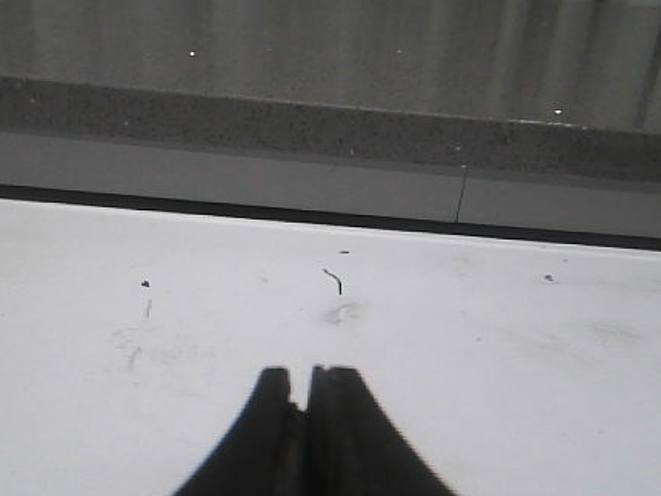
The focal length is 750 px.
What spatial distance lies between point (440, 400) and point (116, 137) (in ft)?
1.027

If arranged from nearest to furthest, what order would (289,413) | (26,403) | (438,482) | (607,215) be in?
(438,482), (289,413), (26,403), (607,215)

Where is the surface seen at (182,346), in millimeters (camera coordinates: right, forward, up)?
(-85, 428, -56)

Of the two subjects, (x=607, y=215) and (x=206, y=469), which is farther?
(x=607, y=215)

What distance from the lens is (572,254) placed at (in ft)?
1.905

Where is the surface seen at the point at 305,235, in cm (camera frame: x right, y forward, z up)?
(-1.9, 56.9, 0.9)

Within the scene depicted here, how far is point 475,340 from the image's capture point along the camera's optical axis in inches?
18.21

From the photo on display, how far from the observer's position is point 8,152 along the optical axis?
567 millimetres

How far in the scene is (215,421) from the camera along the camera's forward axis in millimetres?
374

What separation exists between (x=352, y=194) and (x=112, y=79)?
0.198 m

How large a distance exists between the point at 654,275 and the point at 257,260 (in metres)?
0.290

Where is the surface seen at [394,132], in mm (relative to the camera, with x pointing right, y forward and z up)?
(47, 555, 85)

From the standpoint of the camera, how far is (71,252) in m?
0.511

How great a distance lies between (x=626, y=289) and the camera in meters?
0.538

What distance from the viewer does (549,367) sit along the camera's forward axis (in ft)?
1.452

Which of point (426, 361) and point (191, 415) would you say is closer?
point (191, 415)

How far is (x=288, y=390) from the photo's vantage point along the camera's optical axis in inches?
4.62

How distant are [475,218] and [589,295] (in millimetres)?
109

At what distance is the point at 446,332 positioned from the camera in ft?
1.531

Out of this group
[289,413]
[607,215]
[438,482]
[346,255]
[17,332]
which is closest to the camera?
[438,482]

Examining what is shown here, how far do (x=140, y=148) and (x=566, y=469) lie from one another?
1.221 ft

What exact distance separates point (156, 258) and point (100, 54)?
0.204 m
